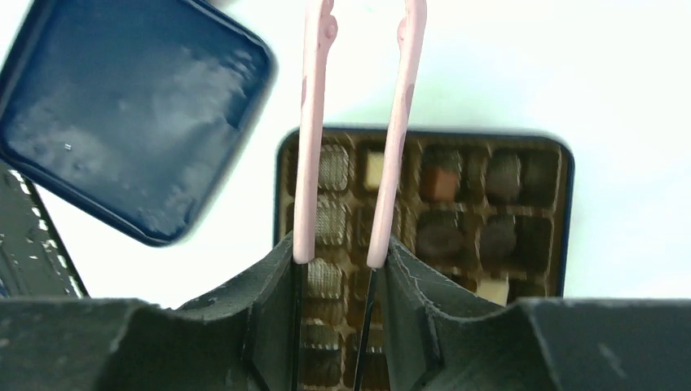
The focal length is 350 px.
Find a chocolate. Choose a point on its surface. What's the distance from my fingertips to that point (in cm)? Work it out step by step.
Where the fingertips would meet: at (339, 236), depth ≈ 15.0 cm
Chocolate: at (440, 239), depth ≈ 24.1 cm
Forward = object depth − fingertip depth = 24.1 − 15.0 = 9.1 cm
Right of the fingertips ≈ 6.8 cm
Down from the fingertips ≈ 1.3 cm
Total distance = √(forward² + right² + down²) = √(9.1² + 6.8² + 1.3²) = 11.4 cm
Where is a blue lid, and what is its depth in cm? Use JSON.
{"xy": [135, 75], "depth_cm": 27.6}
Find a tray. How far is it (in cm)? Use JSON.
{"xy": [504, 207], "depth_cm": 23.2}
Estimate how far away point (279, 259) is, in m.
0.11
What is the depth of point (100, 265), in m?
0.29
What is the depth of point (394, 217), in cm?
23.3
